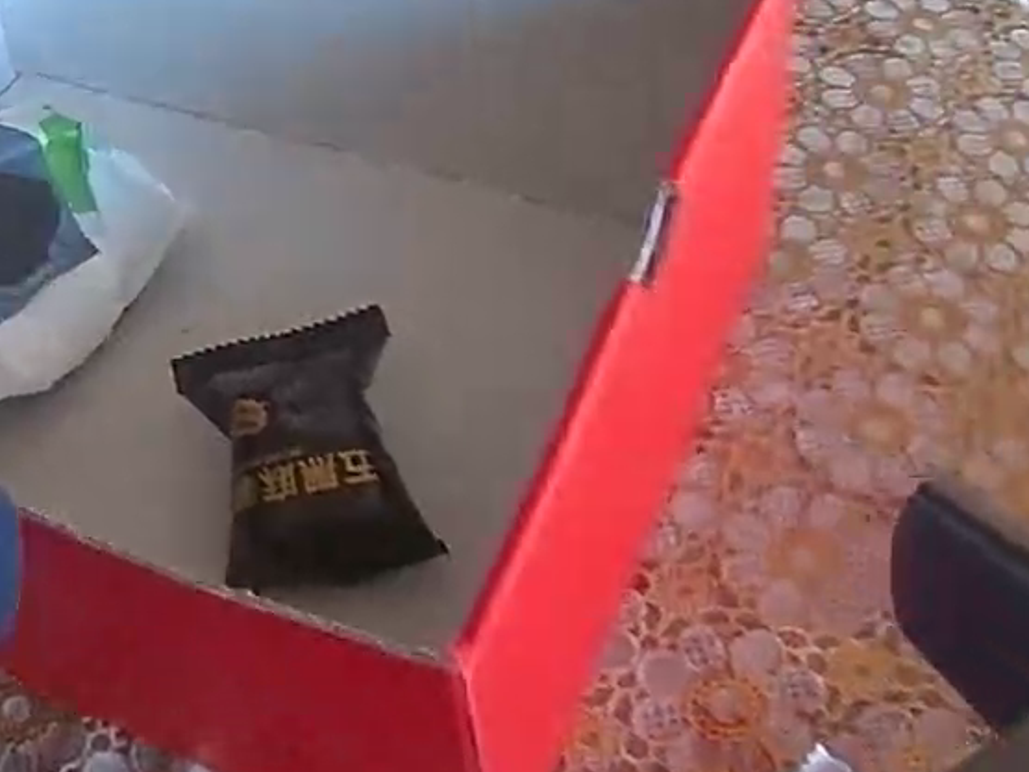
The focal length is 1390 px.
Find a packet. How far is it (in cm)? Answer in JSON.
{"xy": [309, 474], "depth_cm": 31.5}
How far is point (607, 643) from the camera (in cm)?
31.1
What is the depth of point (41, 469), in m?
0.353
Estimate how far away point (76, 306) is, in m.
0.375
